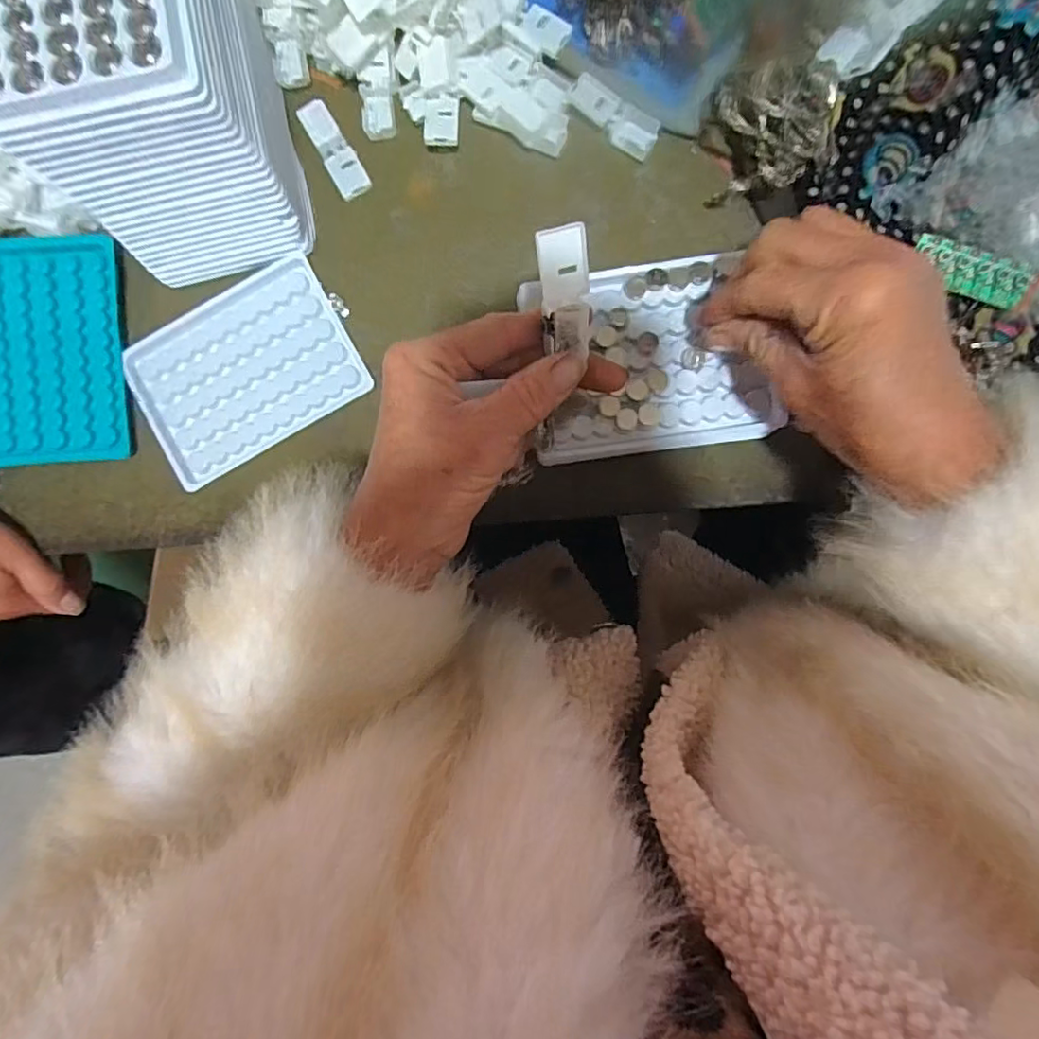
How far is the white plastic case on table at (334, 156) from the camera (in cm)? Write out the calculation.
Opposite edges: (308, 102), (360, 196)
Physical size: about 6.4 cm
Apparent size = sqrt((360 - 308)^2 + (196 - 102)^2) = 107 px
Focal length: about 580 px
Depth = focal length * physical size / apparent size = 580 * 6.4 / 107 = 34.7 cm
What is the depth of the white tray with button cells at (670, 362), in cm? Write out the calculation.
Opposite edges: (537, 452), (788, 419)
Physical size: about 13.5 cm
Apparent size = sqrt((788 - 537)^2 + (452 - 419)^2) = 253 px
Depth = focal length * physical size / apparent size = 580 * 13.5 / 253 = 30.9 cm
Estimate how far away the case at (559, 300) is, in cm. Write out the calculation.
Opposite edges: (572, 223), (584, 360)
Physical size: about 5.7 cm
Apparent size = sqrt((584 - 572)^2 + (360 - 223)^2) = 138 px
Depth = focal length * physical size / apparent size = 580 * 5.7 / 138 = 24.0 cm
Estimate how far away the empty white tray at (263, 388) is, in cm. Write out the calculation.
Opposite edges: (150, 428), (340, 317)
Physical size: about 13.2 cm
Apparent size = sqrt((340 - 150)^2 + (428 - 317)^2) = 220 px
Depth = focal length * physical size / apparent size = 580 * 13.2 / 220 = 34.8 cm
